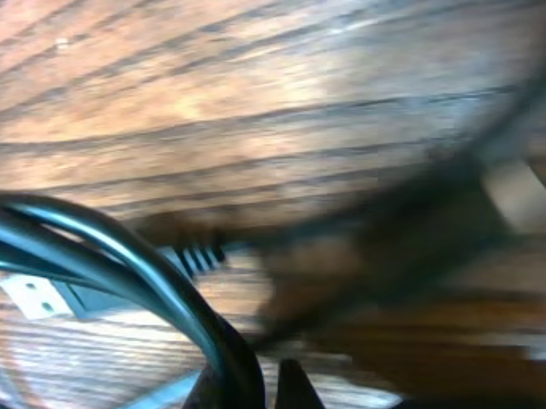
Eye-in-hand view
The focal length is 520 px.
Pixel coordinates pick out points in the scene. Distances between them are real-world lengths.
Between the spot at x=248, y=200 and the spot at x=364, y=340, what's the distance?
3.5 centimeters
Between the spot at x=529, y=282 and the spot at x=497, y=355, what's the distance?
1.5 centimeters
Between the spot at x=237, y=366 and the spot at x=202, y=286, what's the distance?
3.5 centimeters
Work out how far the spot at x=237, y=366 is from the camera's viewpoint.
8.1 centimeters
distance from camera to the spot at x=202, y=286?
11.4 centimeters
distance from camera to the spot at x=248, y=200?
10.0 centimeters
